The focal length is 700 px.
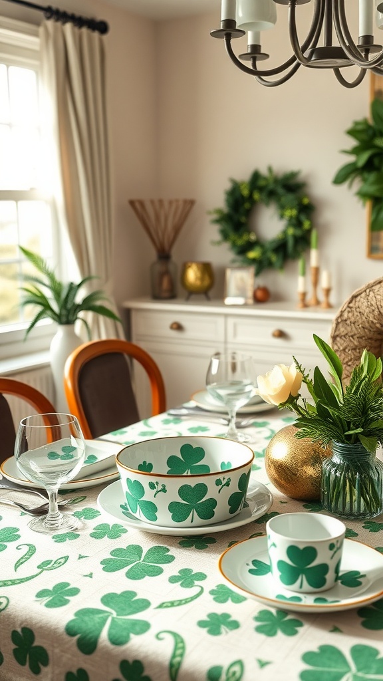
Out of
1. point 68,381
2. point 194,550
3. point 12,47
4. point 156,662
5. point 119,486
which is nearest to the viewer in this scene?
point 156,662

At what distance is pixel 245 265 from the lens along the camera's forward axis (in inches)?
151

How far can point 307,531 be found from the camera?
100cm

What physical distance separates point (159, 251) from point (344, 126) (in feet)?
3.84

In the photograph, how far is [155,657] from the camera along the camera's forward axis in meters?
0.84

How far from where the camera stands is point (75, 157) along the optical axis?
11.1 feet

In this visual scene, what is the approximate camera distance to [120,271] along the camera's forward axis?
393cm

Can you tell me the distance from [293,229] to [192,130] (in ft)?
2.94

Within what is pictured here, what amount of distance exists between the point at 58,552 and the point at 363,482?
0.52 metres

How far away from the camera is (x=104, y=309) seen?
10.7 feet

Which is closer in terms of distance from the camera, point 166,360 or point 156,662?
point 156,662

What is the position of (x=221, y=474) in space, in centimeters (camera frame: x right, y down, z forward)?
(5, 22, 113)

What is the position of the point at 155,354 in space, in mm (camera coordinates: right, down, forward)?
(-196, 77, 3795)

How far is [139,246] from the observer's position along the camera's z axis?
407cm

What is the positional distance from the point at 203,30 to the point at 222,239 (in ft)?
3.72

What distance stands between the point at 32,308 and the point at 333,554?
2.75 m

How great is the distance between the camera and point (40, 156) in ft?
11.3

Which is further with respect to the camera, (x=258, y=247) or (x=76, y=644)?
(x=258, y=247)

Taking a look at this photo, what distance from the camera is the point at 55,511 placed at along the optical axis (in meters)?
1.23

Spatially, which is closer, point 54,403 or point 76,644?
point 76,644

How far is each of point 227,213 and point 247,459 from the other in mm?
2725

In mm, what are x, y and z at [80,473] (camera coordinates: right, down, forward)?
(-225, 271, 1424)

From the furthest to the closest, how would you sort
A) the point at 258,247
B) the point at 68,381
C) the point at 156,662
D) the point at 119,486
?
the point at 258,247 → the point at 68,381 → the point at 119,486 → the point at 156,662
